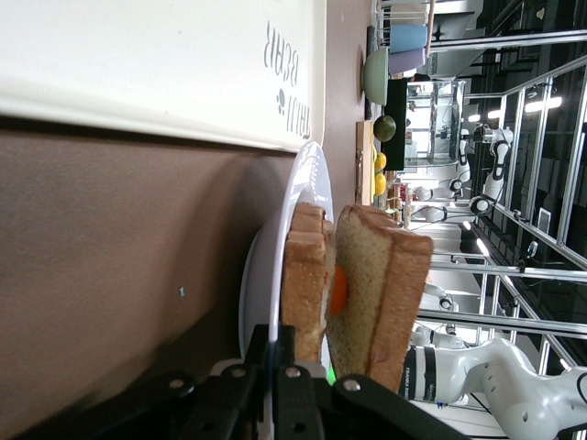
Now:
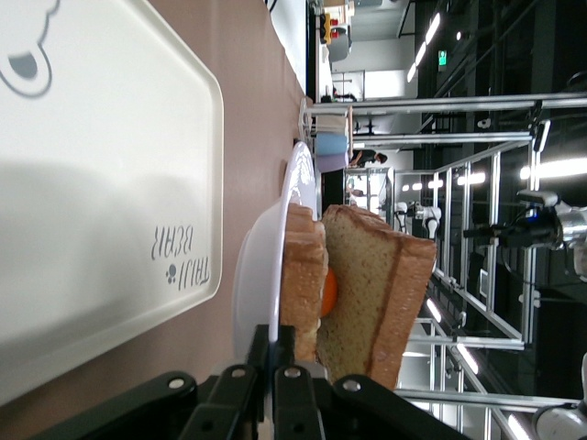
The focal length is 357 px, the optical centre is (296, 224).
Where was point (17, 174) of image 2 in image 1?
out of view
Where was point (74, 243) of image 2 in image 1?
out of view
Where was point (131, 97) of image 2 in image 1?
out of view
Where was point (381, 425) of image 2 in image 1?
on the gripper
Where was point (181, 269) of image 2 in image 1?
[288, 104]
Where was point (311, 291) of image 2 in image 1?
moved
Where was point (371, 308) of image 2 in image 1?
moved
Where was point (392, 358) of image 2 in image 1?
moved
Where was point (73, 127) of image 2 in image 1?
out of view
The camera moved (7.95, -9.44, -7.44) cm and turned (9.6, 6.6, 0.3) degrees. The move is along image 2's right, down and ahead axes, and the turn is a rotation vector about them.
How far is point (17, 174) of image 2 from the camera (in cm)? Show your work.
In image 1: out of view, so can't triangulate
Depth by eye ≈ 18.6 cm
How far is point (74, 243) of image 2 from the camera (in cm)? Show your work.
In image 1: out of view, so can't triangulate
Depth by eye ≈ 22.5 cm
